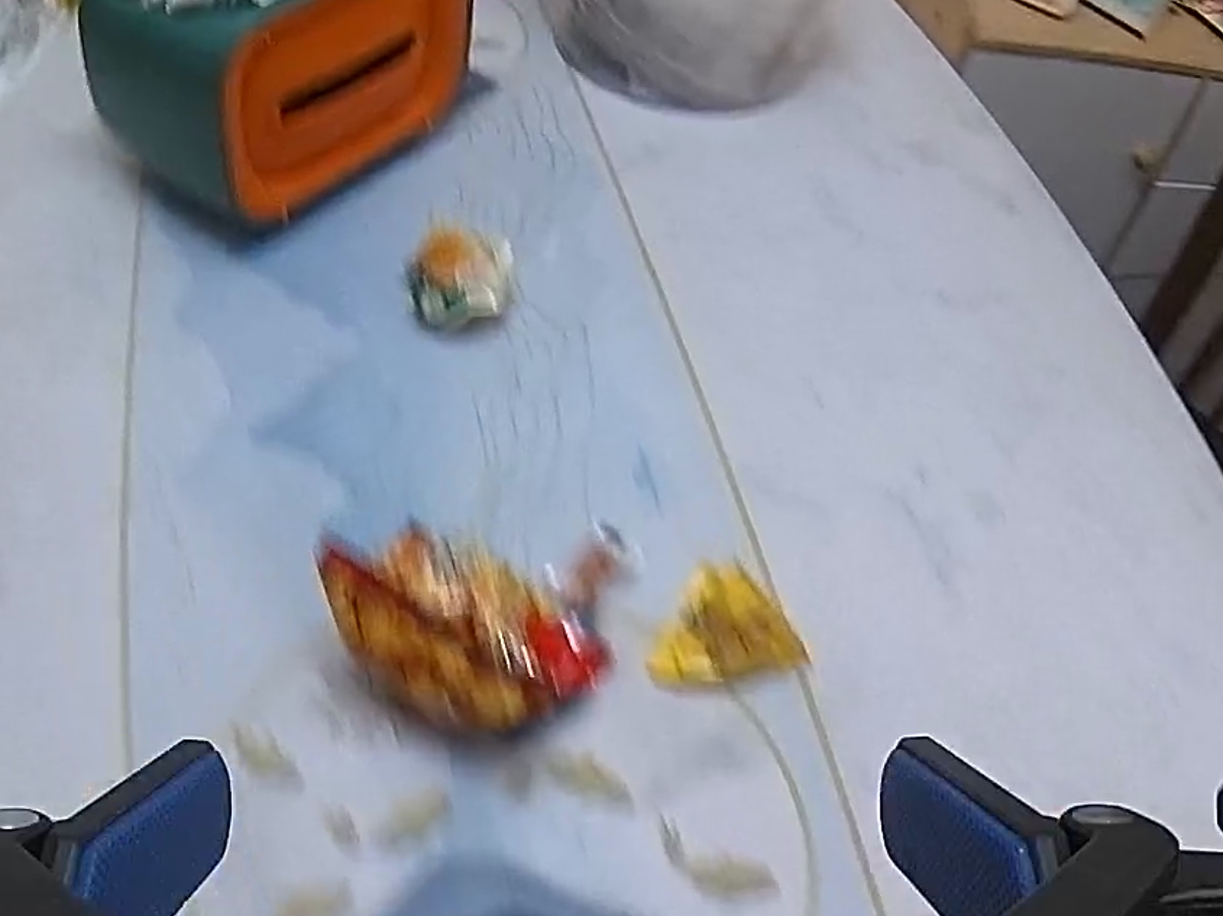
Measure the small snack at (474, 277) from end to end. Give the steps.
Real size ≈ 5.6 cm
Endpoints: (407, 277), (511, 277)
Apparent size = 511 − 407 = 104 px
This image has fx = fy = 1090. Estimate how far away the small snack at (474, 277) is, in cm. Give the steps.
Distance = focal length × real size ÷ apparent size = 1090 × 5.6 ÷ 104 = 58.7 cm
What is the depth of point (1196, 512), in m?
0.54
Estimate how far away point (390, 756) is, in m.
0.43
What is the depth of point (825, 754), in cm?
44.7
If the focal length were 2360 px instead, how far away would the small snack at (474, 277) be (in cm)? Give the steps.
Distance = focal length × real size ÷ apparent size = 2360 × 5.6 ÷ 104 = 127.1 cm
